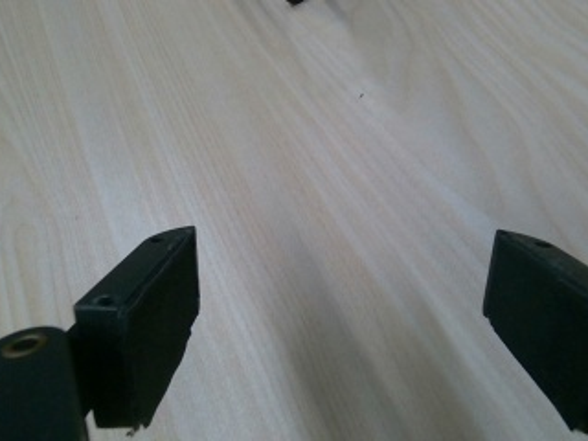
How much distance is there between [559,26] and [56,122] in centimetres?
22.8

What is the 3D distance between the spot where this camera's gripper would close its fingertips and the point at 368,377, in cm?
5.0

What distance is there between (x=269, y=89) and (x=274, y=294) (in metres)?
0.09

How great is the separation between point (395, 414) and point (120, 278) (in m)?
0.10

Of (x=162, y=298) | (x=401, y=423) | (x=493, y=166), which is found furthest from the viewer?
(x=493, y=166)

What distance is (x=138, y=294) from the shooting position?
0.07 metres

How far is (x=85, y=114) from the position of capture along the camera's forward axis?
0.19 m

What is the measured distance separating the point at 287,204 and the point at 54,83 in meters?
0.14

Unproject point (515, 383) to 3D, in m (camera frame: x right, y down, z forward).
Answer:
(0.069, 0.051, 0.122)

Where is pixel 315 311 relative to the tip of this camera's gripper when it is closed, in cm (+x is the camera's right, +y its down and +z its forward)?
(-0.4, 2.5, 2.8)

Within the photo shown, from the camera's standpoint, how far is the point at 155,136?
17.7 centimetres

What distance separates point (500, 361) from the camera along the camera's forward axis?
125 millimetres

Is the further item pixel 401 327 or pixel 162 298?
pixel 401 327

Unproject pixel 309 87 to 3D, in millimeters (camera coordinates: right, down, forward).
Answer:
(7, -58, 173)

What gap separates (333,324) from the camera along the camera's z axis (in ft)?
0.45

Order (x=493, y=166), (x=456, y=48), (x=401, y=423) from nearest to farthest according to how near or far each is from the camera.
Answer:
1. (x=401, y=423)
2. (x=493, y=166)
3. (x=456, y=48)

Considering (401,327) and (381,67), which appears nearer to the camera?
(401,327)

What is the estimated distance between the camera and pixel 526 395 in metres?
0.12

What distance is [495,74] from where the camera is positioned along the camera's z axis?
0.16 m

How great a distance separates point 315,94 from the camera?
17.1 centimetres

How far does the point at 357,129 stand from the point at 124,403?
12.8 centimetres

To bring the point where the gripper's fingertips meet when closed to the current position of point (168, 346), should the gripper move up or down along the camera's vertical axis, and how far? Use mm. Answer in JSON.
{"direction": "down", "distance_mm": 19}

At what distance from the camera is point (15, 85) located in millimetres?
202

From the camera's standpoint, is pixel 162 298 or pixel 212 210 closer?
pixel 162 298

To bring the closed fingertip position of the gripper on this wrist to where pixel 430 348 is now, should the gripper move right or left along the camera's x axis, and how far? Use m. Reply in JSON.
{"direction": "right", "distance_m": 0.034}

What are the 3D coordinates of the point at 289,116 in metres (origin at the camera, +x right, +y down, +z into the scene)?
(-0.002, -0.044, 0.170)
